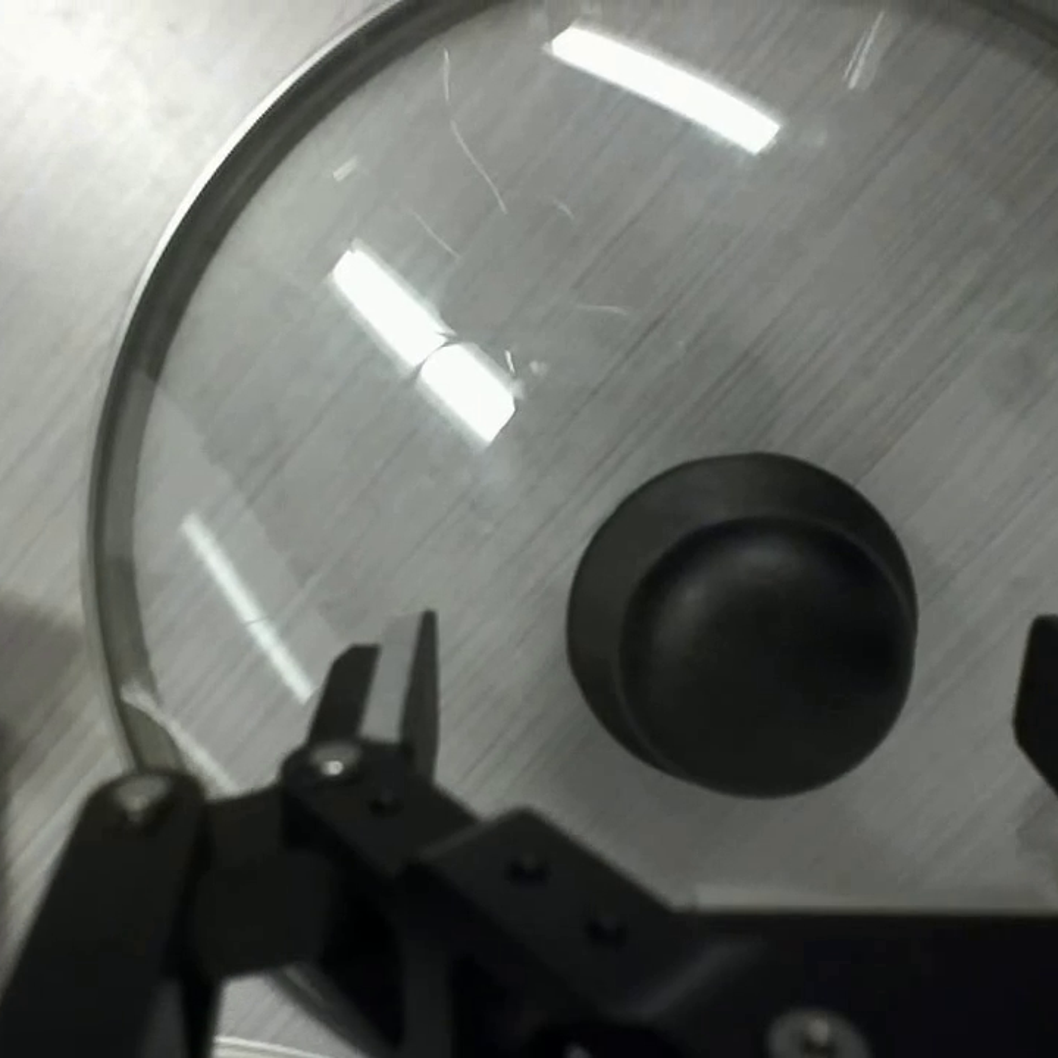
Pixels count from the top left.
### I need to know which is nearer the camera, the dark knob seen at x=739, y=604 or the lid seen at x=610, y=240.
The dark knob

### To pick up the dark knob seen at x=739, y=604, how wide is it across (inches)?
About 2.2 in

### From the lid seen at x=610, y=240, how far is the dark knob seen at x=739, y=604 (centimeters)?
About 8.4 cm

